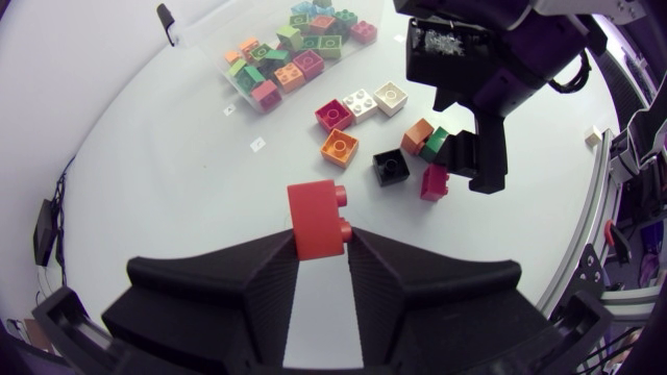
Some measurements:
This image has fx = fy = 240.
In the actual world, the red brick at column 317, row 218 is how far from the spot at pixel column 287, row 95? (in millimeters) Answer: 254
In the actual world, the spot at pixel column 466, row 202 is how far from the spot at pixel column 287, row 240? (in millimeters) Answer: 236
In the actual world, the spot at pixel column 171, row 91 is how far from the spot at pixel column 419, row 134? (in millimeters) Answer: 439
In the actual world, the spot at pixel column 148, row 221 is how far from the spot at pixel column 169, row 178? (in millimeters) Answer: 78
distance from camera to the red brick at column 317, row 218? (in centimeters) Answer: 9.1
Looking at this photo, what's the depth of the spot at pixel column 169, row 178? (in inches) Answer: 12.0
